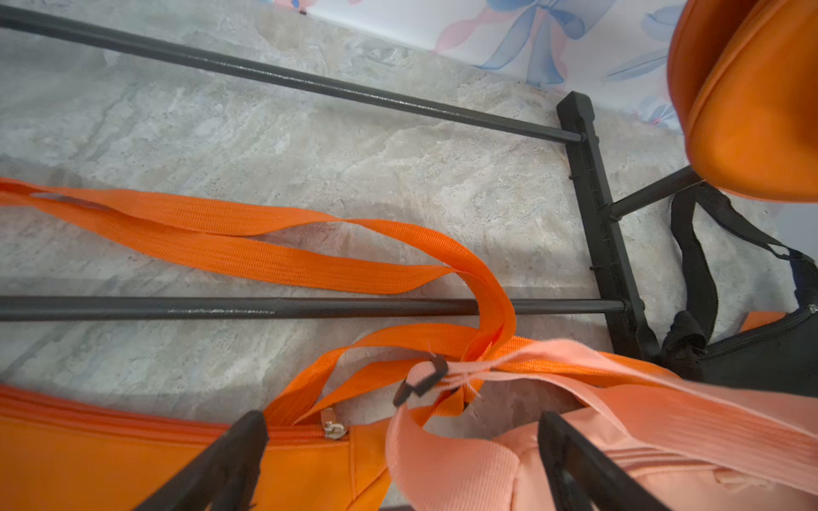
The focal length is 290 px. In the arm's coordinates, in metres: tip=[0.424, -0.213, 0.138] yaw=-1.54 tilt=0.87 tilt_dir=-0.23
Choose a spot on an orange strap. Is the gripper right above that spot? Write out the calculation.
Orange strap: pixel (265, 261)
Going straight down, the gripper lands at: (353, 398)
Gap right in the image ≈ -0.068 m
Gap up in the image ≈ 0.085 m
Image right, in the arm's axes = (cos(yaw), sin(yaw)) = (cos(-1.54), sin(-1.54)) = (0.031, -1.000)
Image up, in the arm's axes = (-sin(yaw), cos(yaw)) = (1.000, 0.031)
Move = gap right · image right + gap up · image up = -0.068 · (0.031, -1.000) + 0.085 · (1.000, 0.031) = (0.083, 0.071) m
New position = tip + move = (0.424, -0.213) + (0.083, 0.071) = (0.507, -0.142) m
Distance to move = √(0.083² + 0.071²) = 0.109 m
Lined up (within 0.02 m)? 0.109 ≥ 0.02, so no
